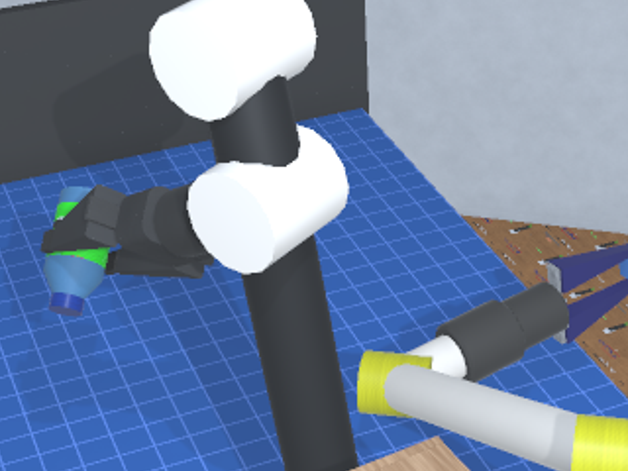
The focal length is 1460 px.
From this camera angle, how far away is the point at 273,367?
3.967 ft

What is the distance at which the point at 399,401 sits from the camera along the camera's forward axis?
1.431 meters

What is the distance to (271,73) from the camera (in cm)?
109.0

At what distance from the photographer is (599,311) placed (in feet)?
5.212

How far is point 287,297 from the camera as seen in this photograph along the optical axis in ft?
3.843

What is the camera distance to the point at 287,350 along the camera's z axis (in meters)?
1.194

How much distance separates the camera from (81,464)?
160.7 centimetres

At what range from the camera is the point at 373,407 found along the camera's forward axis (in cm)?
147.4
